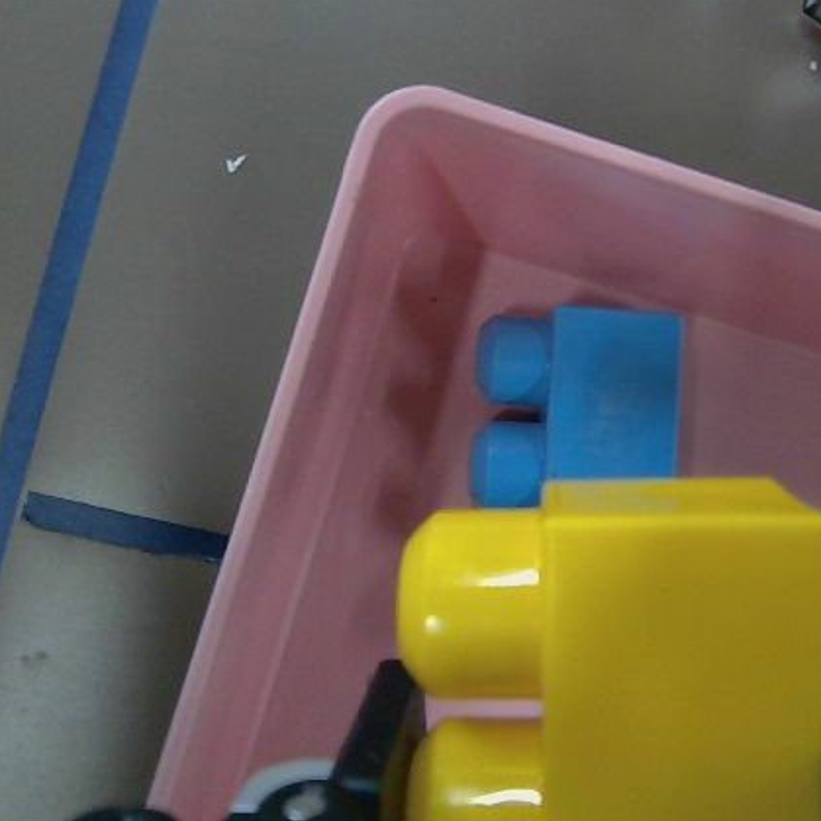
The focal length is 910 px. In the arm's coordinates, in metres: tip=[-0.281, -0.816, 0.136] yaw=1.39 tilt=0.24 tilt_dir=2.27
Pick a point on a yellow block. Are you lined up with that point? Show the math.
Yellow block: pixel (659, 608)
Going straight down, the gripper lands at: (606, 693)
Gap right in the picture ~ -0.002 m
Gap up in the picture ~ 0.024 m
Picture right, in the arm's axes = (cos(yaw), sin(yaw)) = (cos(1.39), sin(1.39)) = (0.180, 0.984)
Picture up, in the arm's axes = (-sin(yaw), cos(yaw)) = (-0.984, 0.180)
Move = gap right * picture right + gap up * picture up = -0.002 * (0.180, 0.984) + 0.024 * (-0.984, 0.180) = (-0.024, 0.002) m
Target = tip + move = (-0.281, -0.816) + (-0.024, 0.002) = (-0.305, -0.814) m
Distance to move = sqrt((-0.024)**2 + 0.002**2) = 0.024 m
Lined up (within 0.02 m)? 0.024 >= 0.02, so no
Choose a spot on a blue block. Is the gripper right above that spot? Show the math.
Blue block: pixel (598, 369)
Going straight down, the gripper lands at: (606, 693)
Gap right in the picture ~ 0.020 m
Gap up in the picture ~ 0.065 m
Picture right, in the arm's axes = (cos(yaw), sin(yaw)) = (cos(1.39), sin(1.39)) = (0.180, 0.984)
Picture up, in the arm's axes = (-sin(yaw), cos(yaw)) = (-0.984, 0.180)
Move = gap right * picture right + gap up * picture up = 0.020 * (0.180, 0.984) + 0.065 * (-0.984, 0.180) = (-0.060, 0.031) m
Target = tip + move = (-0.281, -0.816) + (-0.060, 0.031) = (-0.341, -0.785) m
Distance to move = sqrt((-0.060)**2 + 0.031**2) = 0.068 m
Lined up (within 0.02 m)? 0.068 >= 0.02, so no
